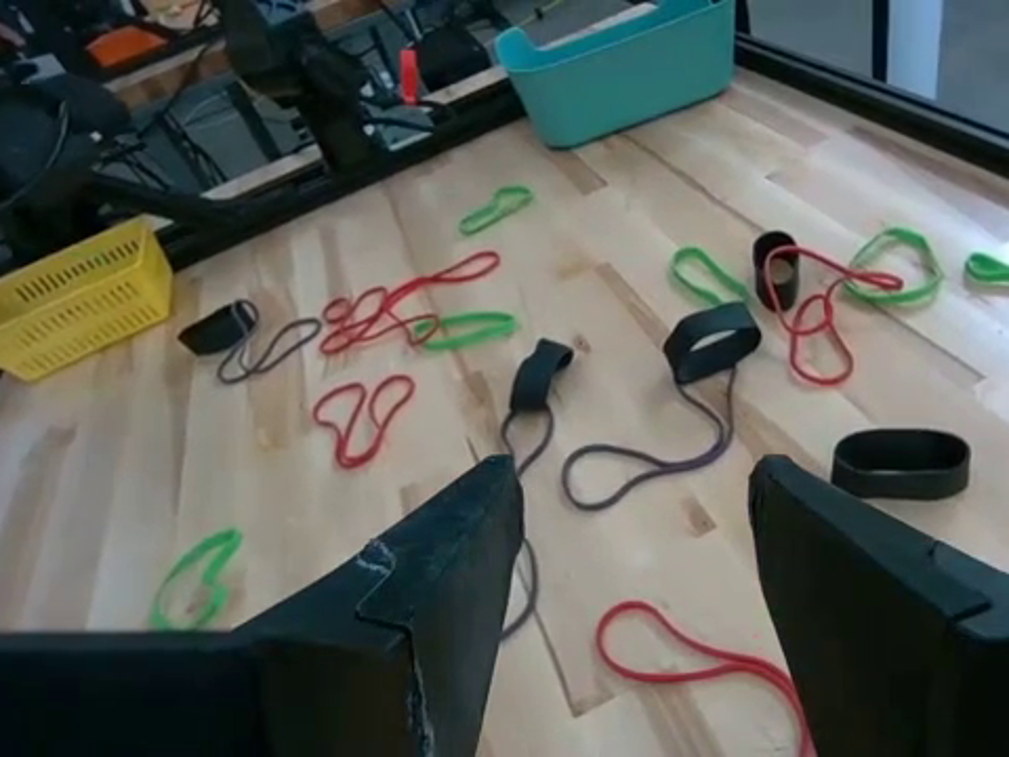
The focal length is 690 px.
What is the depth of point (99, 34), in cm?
119.1
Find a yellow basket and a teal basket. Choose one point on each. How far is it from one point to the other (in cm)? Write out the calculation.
Yellow basket: pixel (72, 303), depth ≈ 53.9 cm
Teal basket: pixel (648, 66), depth ≈ 55.8 cm
Gap across the image ≈ 50.1 cm
Depth gap = 55.8 − 53.9 = 1.9 cm
Total distance = √(gap across the image² + depth gap²) = √(50.1² + 1.9²) = 50.1 cm
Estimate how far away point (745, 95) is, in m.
0.58
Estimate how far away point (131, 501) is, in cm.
41.8
